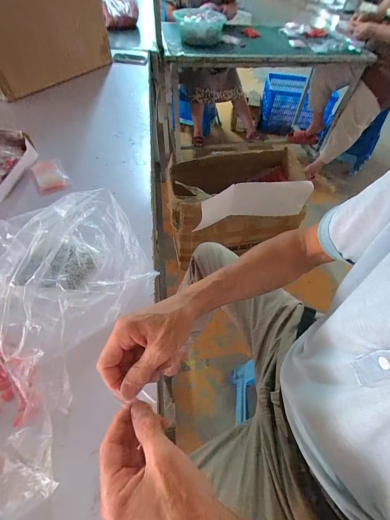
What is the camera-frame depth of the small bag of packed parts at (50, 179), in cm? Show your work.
Opposite edges: (39, 161), (52, 193)
True size parallel to the image plane ≈ 8.3 cm
Apparent size = √((52 - 39)² + (193 - 161)²) = 35 px
Focal length ≈ 240 px
Depth = focal length × true size / apparent size = 240 × 8.3 / 35 = 56.9 cm
